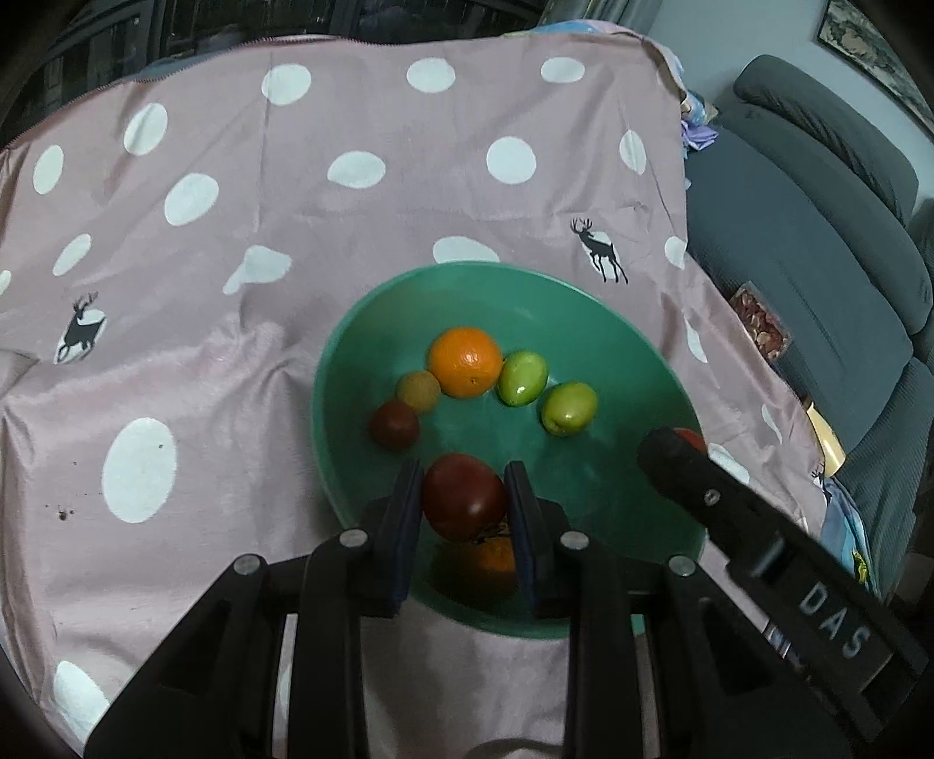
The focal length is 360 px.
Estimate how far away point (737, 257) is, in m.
0.443
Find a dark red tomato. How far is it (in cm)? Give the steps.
Location: (462, 494)
Endpoints: (437, 459), (483, 529)
Size in the image = √((483 − 437)² + (529 − 459)²) = 84 px
Real size ≈ 2.7 cm
Depth = focal length × real size ÷ size in the image = 360 × 2.7 ÷ 84 = 11.6 cm
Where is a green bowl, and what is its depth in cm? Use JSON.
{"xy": [384, 336], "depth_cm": 19.5}
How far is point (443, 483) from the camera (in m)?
0.109
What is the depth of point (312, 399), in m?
0.129
